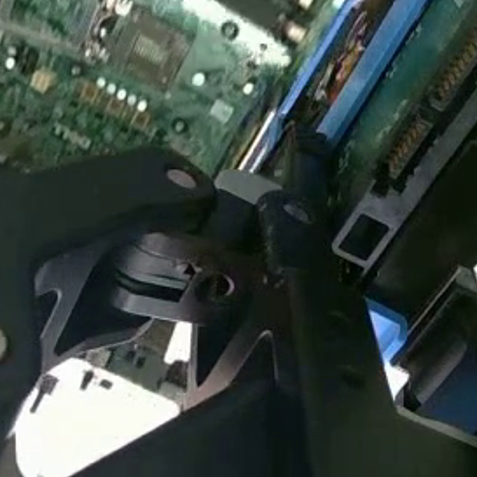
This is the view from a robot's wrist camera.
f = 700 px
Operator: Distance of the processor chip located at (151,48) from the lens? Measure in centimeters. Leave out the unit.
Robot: 43.8
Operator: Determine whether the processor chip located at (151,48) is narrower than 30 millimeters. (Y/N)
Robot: N
